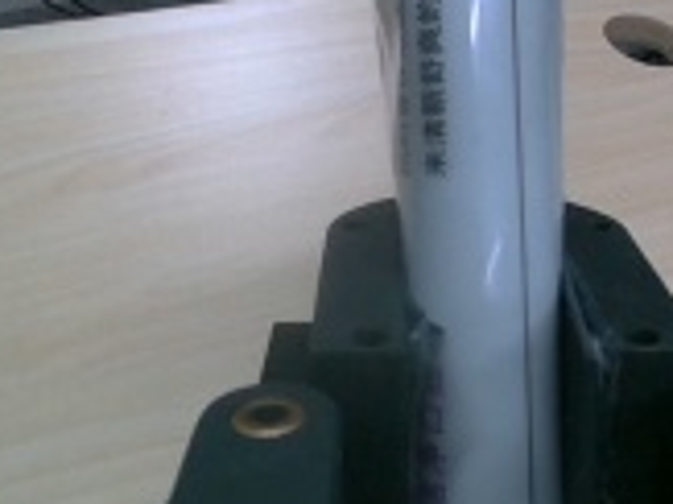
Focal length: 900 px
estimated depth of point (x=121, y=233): 34.8 cm.
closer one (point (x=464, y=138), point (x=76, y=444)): Point (x=464, y=138).
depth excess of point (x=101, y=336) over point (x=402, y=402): 23.7 cm.
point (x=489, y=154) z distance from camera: 8.2 cm.
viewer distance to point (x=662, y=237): 37.8 cm.
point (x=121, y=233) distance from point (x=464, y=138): 28.2 cm.
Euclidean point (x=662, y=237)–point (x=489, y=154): 32.2 cm.
